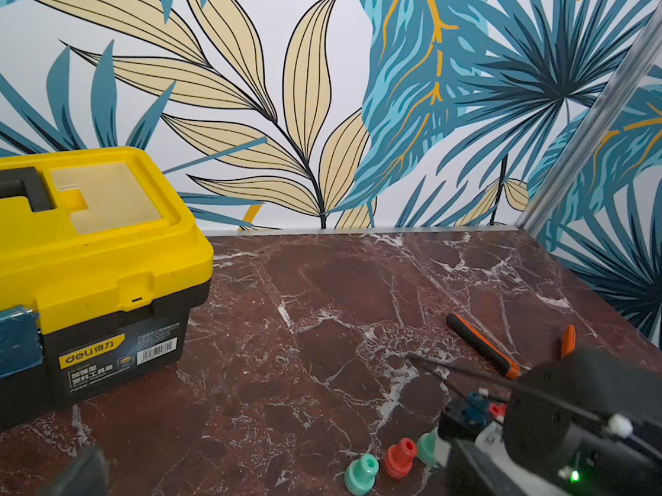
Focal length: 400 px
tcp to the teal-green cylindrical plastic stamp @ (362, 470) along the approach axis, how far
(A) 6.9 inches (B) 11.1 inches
(A)
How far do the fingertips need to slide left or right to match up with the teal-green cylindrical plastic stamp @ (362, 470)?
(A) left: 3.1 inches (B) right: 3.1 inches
(B)
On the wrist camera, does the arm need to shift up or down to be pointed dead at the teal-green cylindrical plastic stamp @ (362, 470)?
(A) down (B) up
(A)
